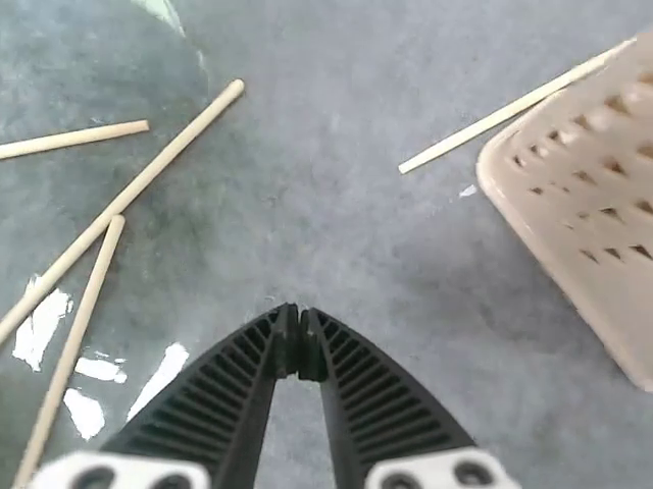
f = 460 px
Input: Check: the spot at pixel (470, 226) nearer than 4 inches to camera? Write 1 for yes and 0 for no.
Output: 0
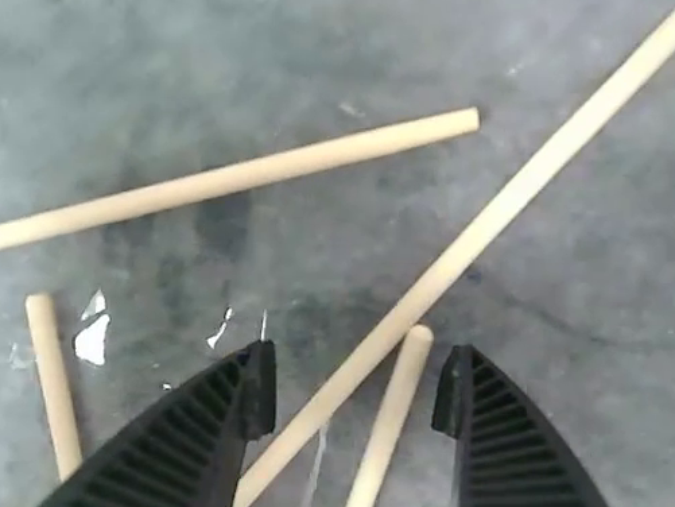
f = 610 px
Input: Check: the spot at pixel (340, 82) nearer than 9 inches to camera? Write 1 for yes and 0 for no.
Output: 1
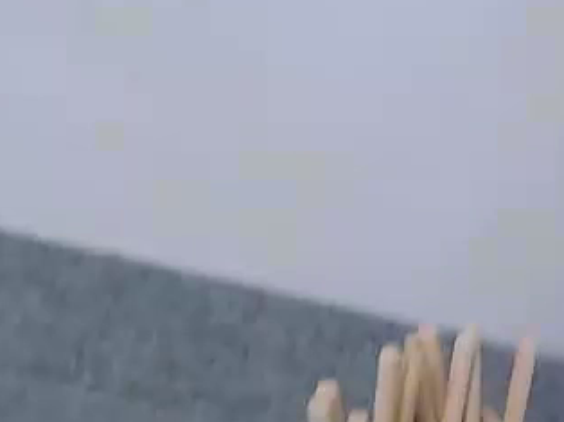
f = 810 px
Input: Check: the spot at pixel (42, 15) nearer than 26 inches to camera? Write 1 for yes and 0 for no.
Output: 1
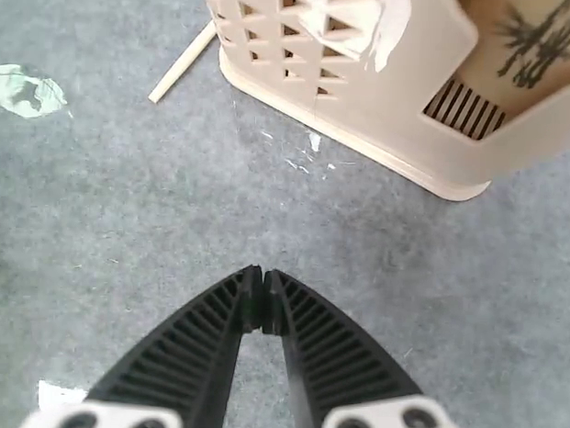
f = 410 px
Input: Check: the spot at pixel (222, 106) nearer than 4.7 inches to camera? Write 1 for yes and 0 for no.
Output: 0
